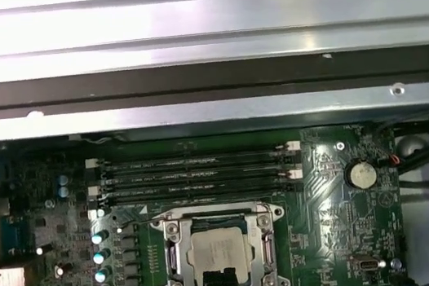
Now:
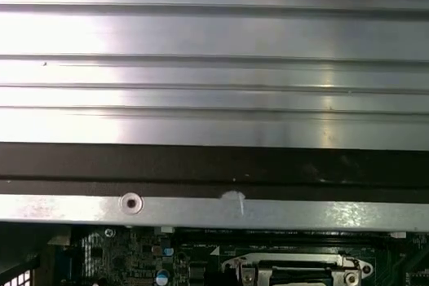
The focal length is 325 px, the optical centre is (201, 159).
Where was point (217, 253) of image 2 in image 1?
[145, 211]
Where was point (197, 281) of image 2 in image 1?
[128, 237]
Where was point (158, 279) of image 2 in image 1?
[93, 238]
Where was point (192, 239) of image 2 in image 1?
[121, 201]
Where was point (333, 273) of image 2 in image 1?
[247, 217]
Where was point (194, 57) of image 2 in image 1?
[114, 43]
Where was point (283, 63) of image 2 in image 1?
[194, 40]
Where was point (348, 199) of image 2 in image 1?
[116, 106]
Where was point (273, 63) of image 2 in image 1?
[185, 40]
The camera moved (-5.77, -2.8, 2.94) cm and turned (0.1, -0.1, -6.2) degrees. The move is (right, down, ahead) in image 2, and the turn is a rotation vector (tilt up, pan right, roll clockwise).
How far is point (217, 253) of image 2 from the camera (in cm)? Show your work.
Match in image 1: (145, 211)
Lens distortion: small
Corrected for the turn = (145, 211) rotated by (-0.1, 0.1, 6.2) degrees = (140, 205)
Parallax in x = 140 − 217 = -77 px
Pixels from centre = 140 − 201 = -61 px
Depth = (focal length × move right − pixels from centre × move ahead) / parallax = (325 × (-5.77) − (-61) × 2.94) / (-77) = (-1875.25 − (-179.34)) / (-77) = -1695.91 / (-77) = 22.0 cm
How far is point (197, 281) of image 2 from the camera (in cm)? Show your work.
Match in image 1: (128, 237)
Lens distortion: small
Corrected for the turn = (128, 237) rotated by (-0.1, 0.1, 6.2) degrees = (121, 229)
Parallax in x = 121 − 197 = -76 px
Pixels from centre = 121 − 201 = -80 px
Depth = (focal length × move right − pixels from centre × move ahead) / parallax = (325 × (-5.77) − (-80) × 2.94) / (-76) = (-1875.25 − (-235.2)) / (-76) = -1640.05 / (-76) = 21.6 cm
